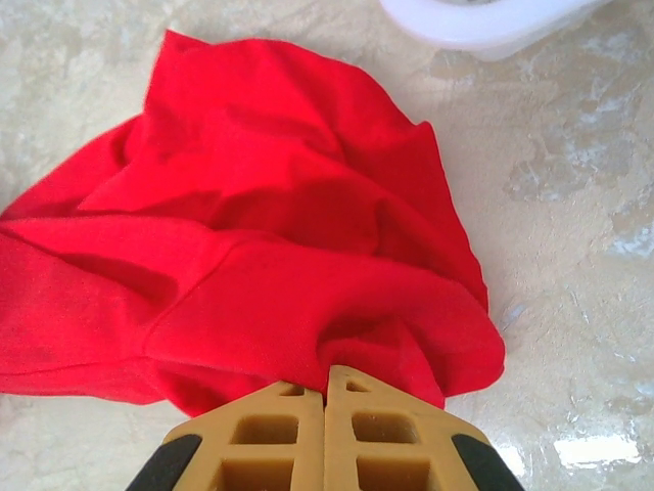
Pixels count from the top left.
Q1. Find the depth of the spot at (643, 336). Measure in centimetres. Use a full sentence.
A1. In this image, the depth of the spot at (643, 336) is roughly 19.3 cm.

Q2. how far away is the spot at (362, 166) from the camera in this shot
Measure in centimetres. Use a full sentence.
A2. Measured from the camera, the spot at (362, 166) is 22.0 cm away.

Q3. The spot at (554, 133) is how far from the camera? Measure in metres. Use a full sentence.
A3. From the lens, the spot at (554, 133) is about 0.211 m away.

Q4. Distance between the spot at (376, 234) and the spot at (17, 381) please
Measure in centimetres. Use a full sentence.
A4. The distance separating the spot at (376, 234) and the spot at (17, 381) is roughly 28.8 cm.

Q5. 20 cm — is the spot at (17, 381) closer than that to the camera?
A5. No.

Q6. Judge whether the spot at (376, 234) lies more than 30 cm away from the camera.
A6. No.

